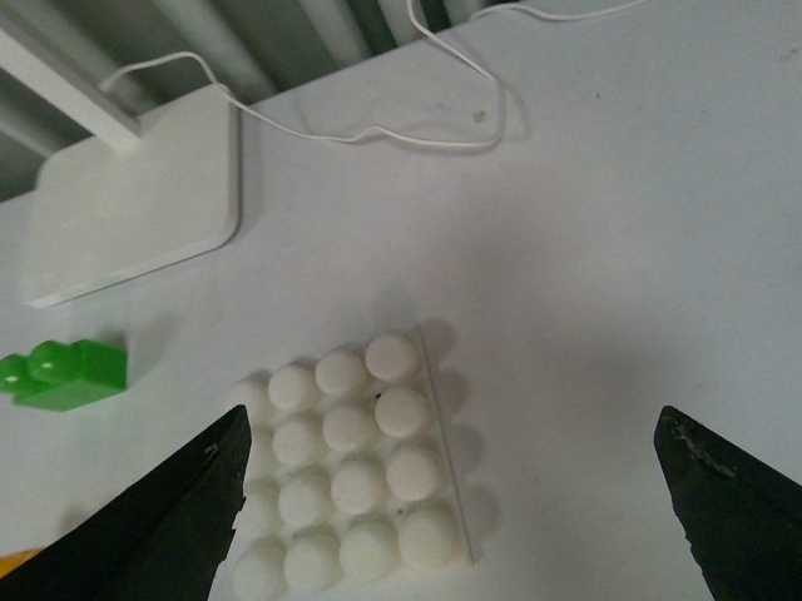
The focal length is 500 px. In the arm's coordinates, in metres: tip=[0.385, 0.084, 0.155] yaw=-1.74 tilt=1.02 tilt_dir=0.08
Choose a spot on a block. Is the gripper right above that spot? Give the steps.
Block: at (63, 376)
Spot straight below the gripper: (545, 495)
Offset right in the image ≈ -0.288 m
Offset up in the image ≈ 0.073 m
Image right, in the arm's axes = (cos(yaw), sin(yaw)) = (cos(-1.74), sin(-1.74)) = (-0.168, -0.986)
Image up, in the arm's axes = (-sin(yaw), cos(yaw)) = (0.986, -0.168)
Move = offset right * image right + offset up * image up = -0.288 * (-0.168, -0.986) + 0.073 * (0.986, -0.168) = (0.120, 0.272) m
Goal = tip + move = (0.385, 0.084) + (0.120, 0.272) = (0.505, 0.356) m
Distance to move = sqrt(0.120^2 + 0.272^2) = 0.297 m
Lined up (within 0.02 m)? 0.297 >= 0.02, so no
